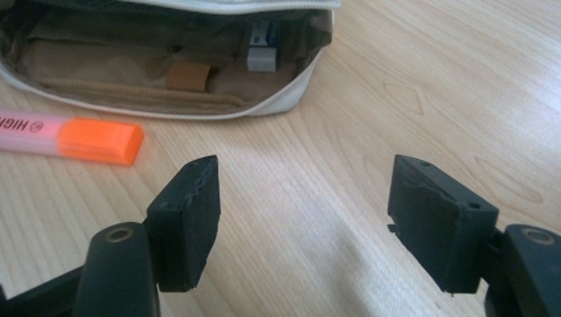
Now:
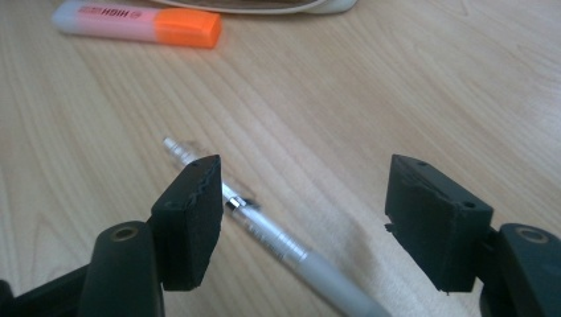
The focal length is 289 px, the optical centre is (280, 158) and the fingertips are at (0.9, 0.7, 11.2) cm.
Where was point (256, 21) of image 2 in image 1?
[185, 124]
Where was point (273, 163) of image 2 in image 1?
out of view
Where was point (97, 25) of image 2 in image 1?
out of view
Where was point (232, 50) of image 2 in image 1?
[154, 167]
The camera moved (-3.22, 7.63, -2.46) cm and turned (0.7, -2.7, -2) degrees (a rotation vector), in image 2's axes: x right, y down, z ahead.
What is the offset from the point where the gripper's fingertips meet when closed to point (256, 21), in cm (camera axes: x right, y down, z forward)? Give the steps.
Same point in image 1: (185, 124)
Lens distortion: small
With the camera's turn undone = (185, 124) rotated by (-0.7, 2.7, 2) degrees = (201, 125)
Disparity in y = 125 - 21 = 104 px
Pixels from centre = 125 - 158 = -33 px
Depth = (focal length * move down - pixels from centre * move ahead) / disparity = (289 * 7.63 - (-33) * (-2.46)) / 104 = (2205.07 - 81.18) / 104 = 2123.89 / 104 = 20.4 cm
Right of the camera = (x - centre x) * depth / focal length = (256 - 280) * 20.4 / 289 = -1.7 cm
Down from the camera = (y - centre y) * depth / focal length = (21 - 158) * 20.4 / 289 = -9.7 cm
From the fingertips = (right, down, depth) - fingertips = (-1.7, -9.7, 20.4) - (0.9, 0.7, 11.2) = (-2.6, -10.4, 9.2) cm
Between the fingers? no
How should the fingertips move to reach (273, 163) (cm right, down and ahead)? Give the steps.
Same point in image 1: out of view, so can't triangulate
Depth ~ 15.0 cm
Right of the camera = (x - centre x) * depth / focal length = (273 - 280) * 15.0 / 289 = -0.4 cm
Down from the camera = (y - centre y) * depth / focal length = (163 - 158) * 15.0 / 289 = 0.3 cm
From the fingertips = (right, down, depth) - fingertips = (-0.4, 0.3, 15.0) - (0.9, 0.7, 11.2) = (-1.3, -0.4, 3.8) cm
Between the fingers? no
